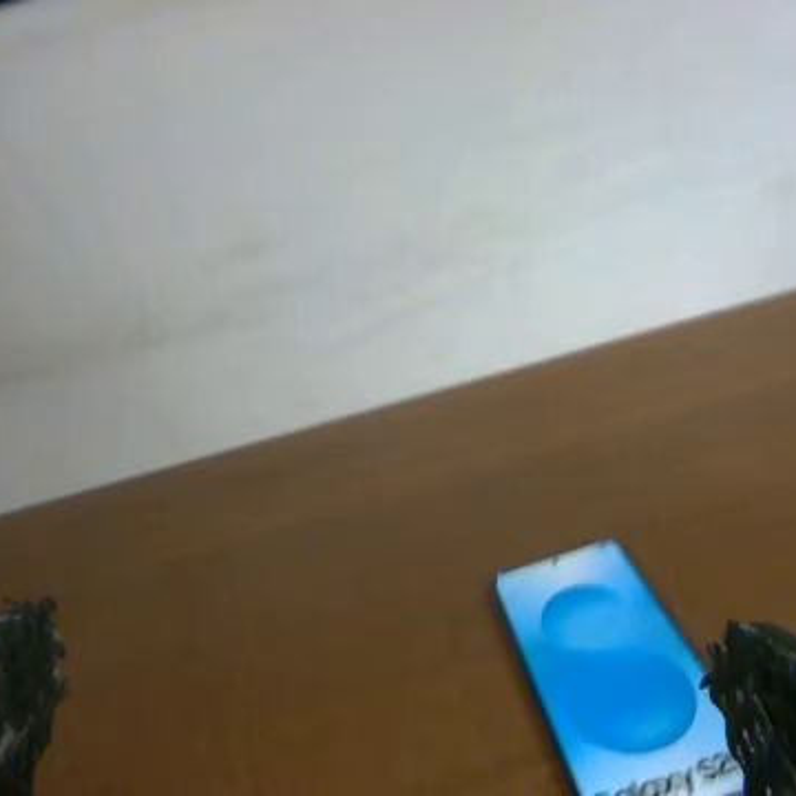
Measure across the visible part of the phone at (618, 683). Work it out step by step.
Real span ≈ 7.3 cm
Edges: (547, 712), (692, 654)
Apparent span = √((692 − 547)² + (712 − 654)²) = 156 px
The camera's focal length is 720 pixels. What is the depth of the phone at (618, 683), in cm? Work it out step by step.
Distance from the camera = focal length × real span / apparent span = 720 × 7.3 / 156 = 33.7 cm
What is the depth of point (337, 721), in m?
0.357
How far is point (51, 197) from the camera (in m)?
0.559
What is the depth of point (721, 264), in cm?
63.8
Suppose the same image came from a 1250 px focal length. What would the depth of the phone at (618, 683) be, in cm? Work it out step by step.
Distance from the camera = focal length × real span / apparent span = 1250 × 7.3 / 156 = 58.5 cm
